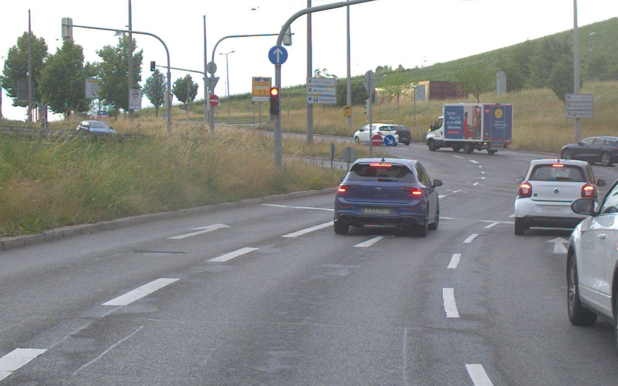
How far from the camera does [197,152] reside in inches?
1458

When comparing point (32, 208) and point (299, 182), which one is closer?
point (32, 208)

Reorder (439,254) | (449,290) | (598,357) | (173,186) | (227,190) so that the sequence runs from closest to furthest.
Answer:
(598,357)
(449,290)
(439,254)
(173,186)
(227,190)

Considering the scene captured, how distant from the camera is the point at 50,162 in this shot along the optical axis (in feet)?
89.2

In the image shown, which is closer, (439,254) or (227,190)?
(439,254)

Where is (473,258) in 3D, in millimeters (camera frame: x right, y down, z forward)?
(2442, 965, 21433)

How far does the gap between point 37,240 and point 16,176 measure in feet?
11.0

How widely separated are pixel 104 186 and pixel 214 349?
16543 millimetres

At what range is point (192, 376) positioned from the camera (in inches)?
388

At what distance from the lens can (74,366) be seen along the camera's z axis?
10.2 metres

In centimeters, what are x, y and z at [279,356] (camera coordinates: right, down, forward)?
(-22, 122, 1077)

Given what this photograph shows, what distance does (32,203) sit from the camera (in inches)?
906

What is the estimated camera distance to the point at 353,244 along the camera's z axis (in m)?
23.6

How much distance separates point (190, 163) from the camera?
111ft

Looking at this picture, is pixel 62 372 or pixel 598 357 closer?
pixel 62 372

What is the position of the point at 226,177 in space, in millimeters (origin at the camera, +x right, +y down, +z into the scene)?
(-2051, -383, 35751)

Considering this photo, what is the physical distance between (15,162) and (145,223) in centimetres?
319

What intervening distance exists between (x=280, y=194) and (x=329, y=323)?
26254 mm

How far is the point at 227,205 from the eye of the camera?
111ft

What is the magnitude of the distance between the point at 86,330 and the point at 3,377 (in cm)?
253

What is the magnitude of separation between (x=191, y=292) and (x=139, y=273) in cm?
224

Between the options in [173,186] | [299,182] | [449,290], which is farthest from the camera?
[299,182]

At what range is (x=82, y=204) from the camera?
83.2 ft
